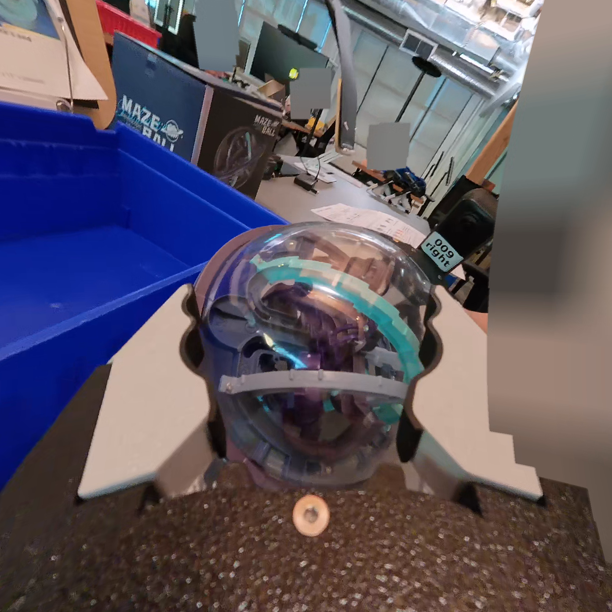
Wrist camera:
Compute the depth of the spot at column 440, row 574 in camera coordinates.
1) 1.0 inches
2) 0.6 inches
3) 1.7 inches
3) 1.7 inches
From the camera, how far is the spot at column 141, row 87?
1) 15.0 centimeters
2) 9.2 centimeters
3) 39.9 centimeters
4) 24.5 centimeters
3) 39.9 centimeters
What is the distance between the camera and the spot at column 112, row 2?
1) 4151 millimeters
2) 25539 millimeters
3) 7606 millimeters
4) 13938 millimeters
1) 4151 millimeters
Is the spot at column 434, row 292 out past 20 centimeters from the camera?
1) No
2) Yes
1) No
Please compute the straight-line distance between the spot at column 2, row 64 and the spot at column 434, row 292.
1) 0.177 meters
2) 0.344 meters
2) 0.344 meters
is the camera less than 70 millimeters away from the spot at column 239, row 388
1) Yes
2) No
2) No
